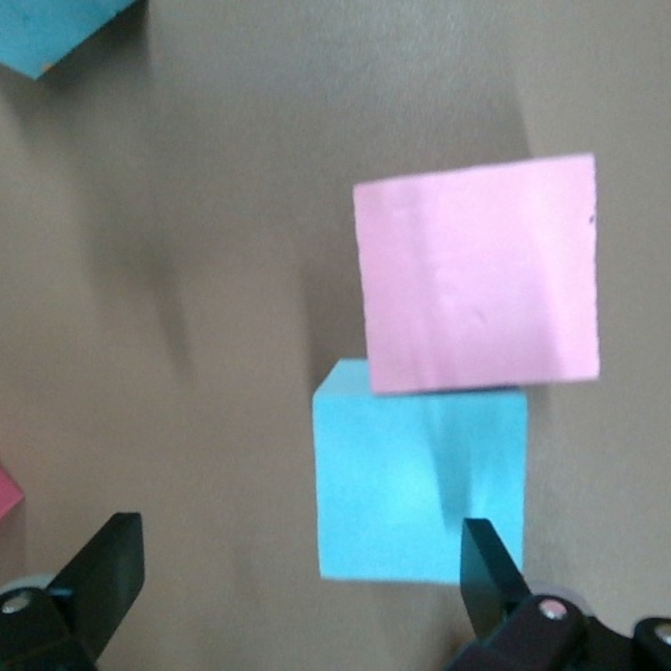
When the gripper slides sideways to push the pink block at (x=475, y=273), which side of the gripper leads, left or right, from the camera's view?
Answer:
Right.
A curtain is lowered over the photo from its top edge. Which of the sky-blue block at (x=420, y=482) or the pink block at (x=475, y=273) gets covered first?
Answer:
The pink block.
